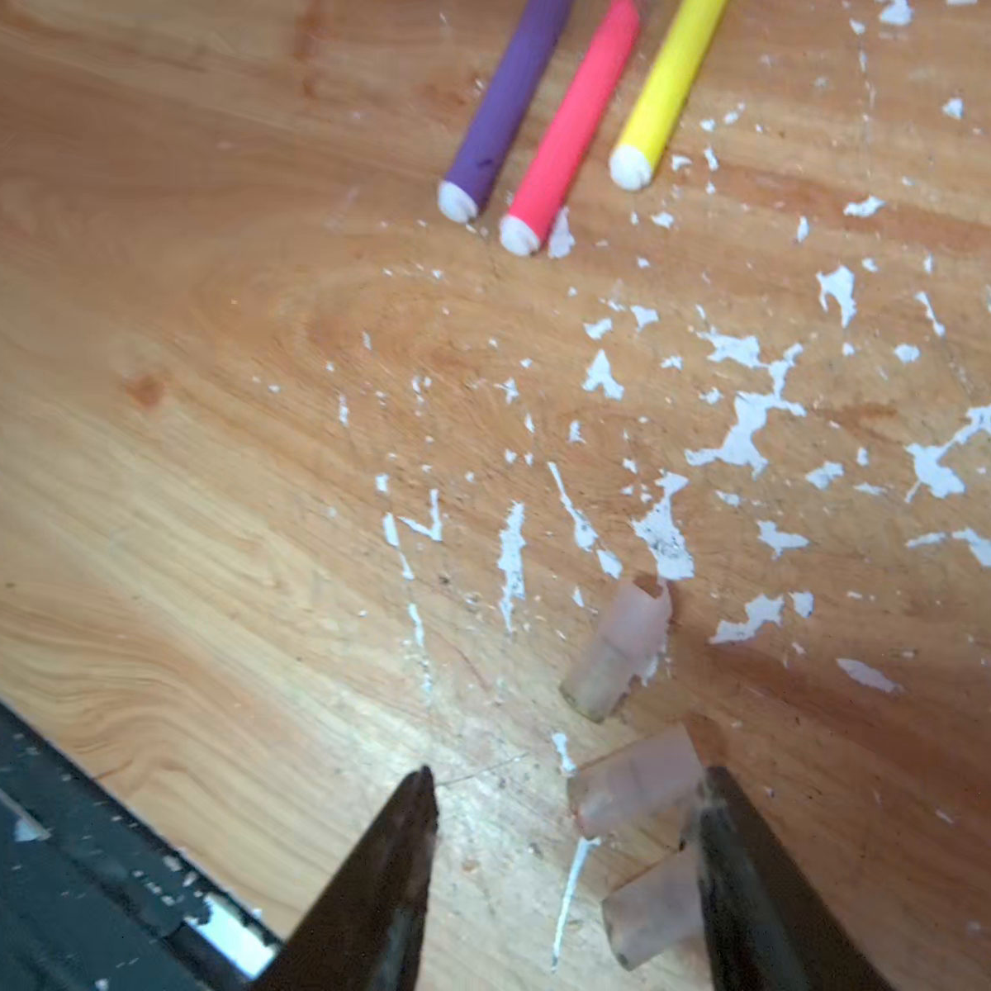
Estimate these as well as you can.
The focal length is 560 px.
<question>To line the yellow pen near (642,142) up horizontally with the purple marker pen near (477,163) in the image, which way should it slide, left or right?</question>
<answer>Left.</answer>
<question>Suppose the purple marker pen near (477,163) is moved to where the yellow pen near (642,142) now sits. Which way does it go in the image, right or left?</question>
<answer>Right.</answer>
